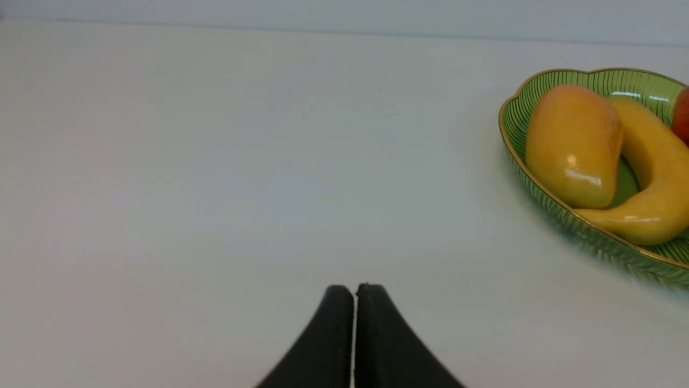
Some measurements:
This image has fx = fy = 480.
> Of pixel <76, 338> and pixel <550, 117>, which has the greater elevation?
Pixel <550, 117> is higher.
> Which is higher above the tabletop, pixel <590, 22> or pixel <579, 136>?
It's pixel <579, 136>.
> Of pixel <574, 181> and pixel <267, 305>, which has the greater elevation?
It's pixel <574, 181>.
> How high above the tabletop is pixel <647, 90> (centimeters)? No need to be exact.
It's 3 centimetres up.
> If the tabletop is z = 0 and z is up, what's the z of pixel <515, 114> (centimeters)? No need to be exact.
Its height is 3 centimetres.
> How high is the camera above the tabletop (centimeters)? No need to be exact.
It's 23 centimetres up.
